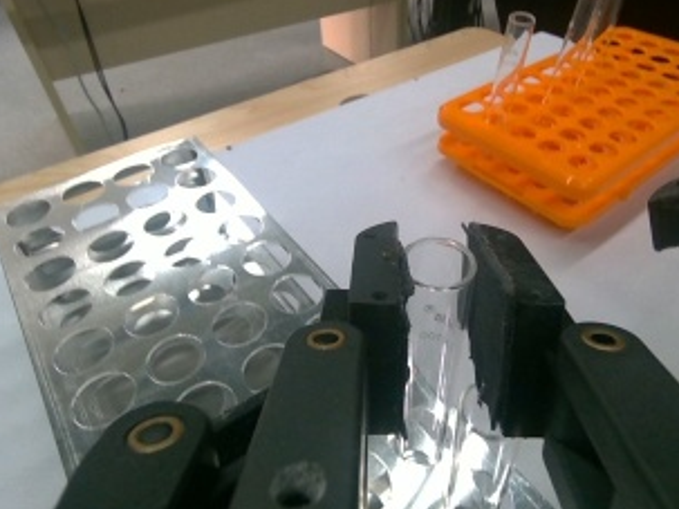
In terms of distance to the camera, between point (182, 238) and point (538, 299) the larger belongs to point (182, 238).
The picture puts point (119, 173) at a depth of 24.8 centimetres.
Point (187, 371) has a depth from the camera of 16.2 centimetres.
